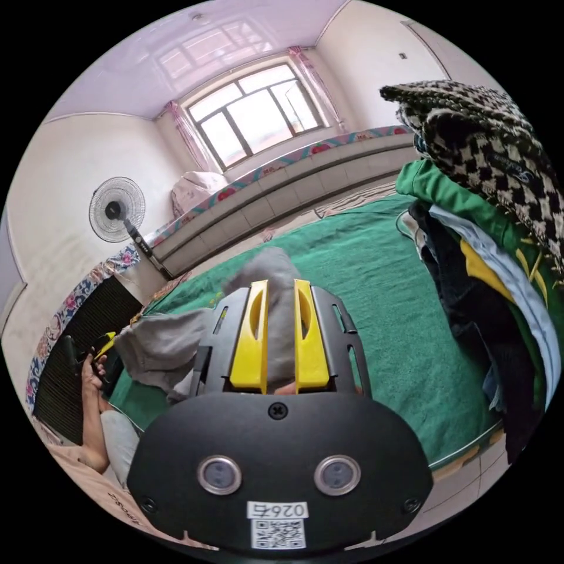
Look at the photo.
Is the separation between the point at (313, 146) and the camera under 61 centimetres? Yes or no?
No.
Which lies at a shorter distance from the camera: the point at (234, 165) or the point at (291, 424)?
The point at (291, 424).
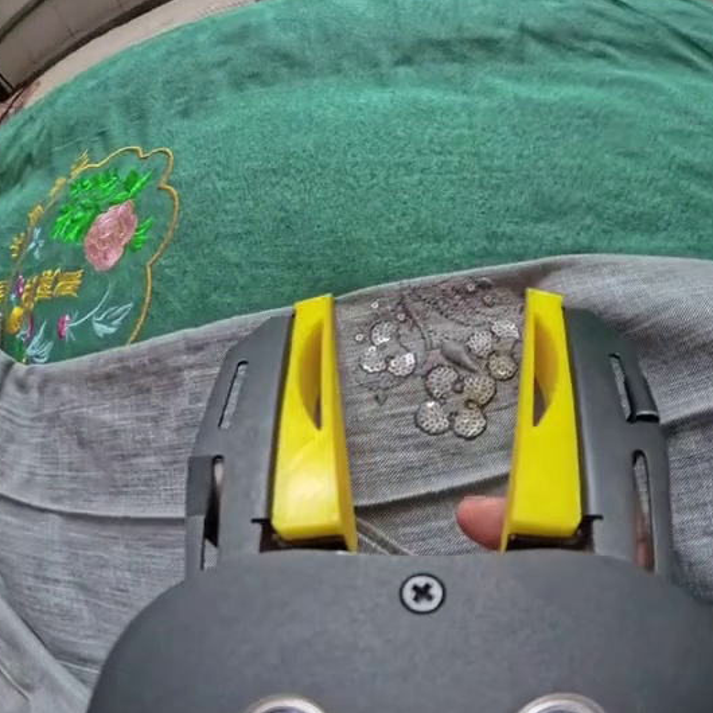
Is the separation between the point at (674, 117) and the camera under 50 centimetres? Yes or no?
Yes.
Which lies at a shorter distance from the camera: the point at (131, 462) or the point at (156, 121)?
The point at (131, 462).
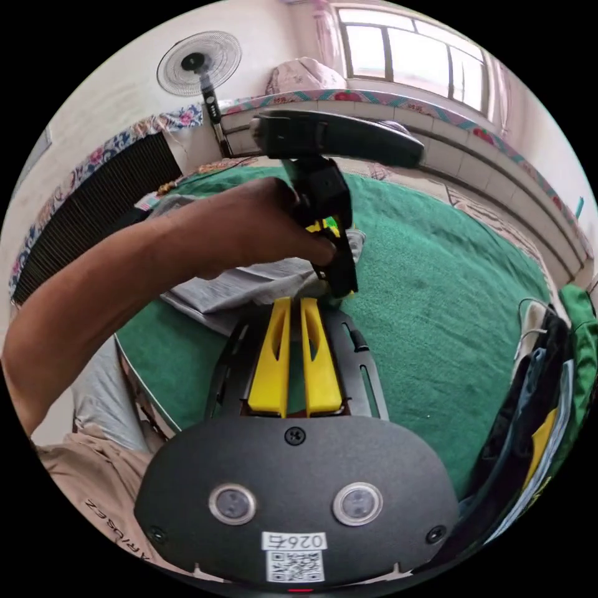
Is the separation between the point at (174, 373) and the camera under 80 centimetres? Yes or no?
Yes.
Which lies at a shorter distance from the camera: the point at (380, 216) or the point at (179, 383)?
The point at (179, 383).
